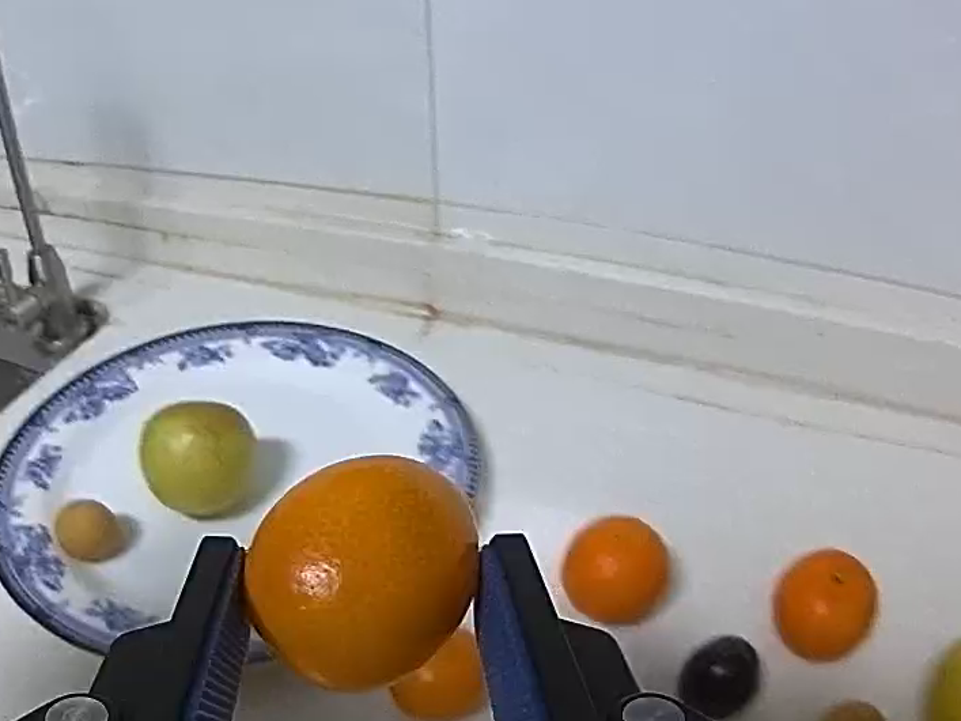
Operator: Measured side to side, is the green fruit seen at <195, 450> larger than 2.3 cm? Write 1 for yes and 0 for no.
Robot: 1
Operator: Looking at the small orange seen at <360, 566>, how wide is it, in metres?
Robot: 0.034 m
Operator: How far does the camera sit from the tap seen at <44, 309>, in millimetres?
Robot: 490 mm
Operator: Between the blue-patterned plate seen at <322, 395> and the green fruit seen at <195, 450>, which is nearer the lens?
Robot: the green fruit
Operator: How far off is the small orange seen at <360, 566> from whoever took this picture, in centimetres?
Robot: 10.7 cm
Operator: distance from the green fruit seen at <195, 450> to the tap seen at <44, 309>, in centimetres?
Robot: 21.4 cm
